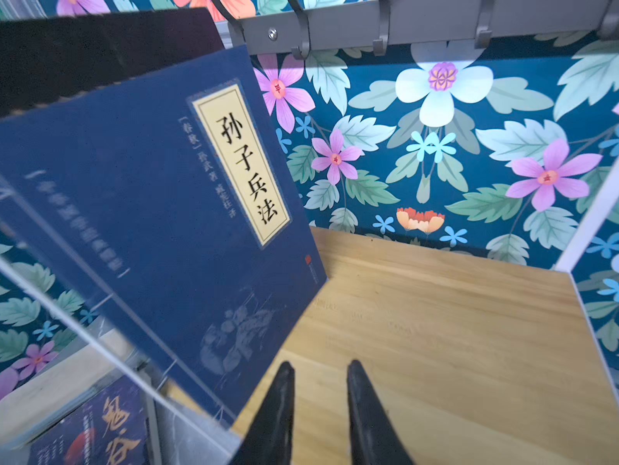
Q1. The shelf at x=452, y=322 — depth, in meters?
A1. 0.207

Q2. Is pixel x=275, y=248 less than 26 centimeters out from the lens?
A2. Yes

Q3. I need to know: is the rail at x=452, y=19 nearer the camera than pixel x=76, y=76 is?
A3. No

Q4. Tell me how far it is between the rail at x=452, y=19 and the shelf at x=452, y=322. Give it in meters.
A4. 0.223

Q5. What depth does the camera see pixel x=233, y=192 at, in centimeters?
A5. 16.0

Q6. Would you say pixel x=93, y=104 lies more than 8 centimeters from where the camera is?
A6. Yes

